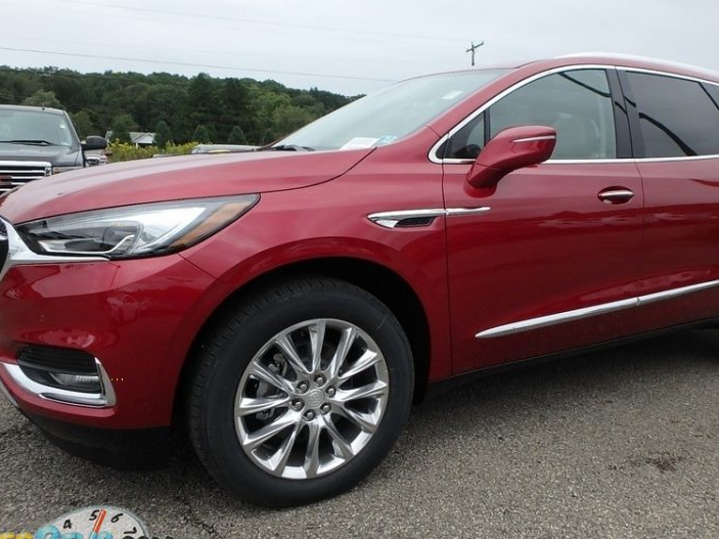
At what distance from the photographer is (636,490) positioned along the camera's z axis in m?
2.30

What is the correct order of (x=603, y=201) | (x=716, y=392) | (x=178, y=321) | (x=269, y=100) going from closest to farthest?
(x=178, y=321) < (x=603, y=201) < (x=716, y=392) < (x=269, y=100)

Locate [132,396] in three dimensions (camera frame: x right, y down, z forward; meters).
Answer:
(-0.66, 0.37, 1.96)

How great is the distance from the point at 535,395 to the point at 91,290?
214 centimetres

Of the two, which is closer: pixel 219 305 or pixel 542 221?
pixel 219 305

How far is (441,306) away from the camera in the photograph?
2.36 metres

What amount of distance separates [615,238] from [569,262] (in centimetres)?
29

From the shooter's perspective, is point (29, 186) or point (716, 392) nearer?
point (29, 186)

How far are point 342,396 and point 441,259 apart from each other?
1.94 ft

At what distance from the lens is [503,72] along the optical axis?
274 cm

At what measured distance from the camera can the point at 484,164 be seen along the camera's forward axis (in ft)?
7.70

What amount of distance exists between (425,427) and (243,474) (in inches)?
39.2

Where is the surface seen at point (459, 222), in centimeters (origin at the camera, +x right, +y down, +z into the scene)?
(37, -17, 235)

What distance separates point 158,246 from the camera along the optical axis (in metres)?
1.93

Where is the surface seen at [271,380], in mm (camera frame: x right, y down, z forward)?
(-275, 349, 2089)

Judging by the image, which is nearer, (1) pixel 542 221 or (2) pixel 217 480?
(2) pixel 217 480

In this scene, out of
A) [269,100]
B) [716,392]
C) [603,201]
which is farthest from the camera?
[269,100]

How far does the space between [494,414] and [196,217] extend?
1.68 meters

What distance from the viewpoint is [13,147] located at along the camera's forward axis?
7078mm

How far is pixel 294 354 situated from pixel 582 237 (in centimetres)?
133

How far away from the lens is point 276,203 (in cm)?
207

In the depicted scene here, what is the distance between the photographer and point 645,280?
292 cm

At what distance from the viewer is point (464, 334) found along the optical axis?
8.06ft
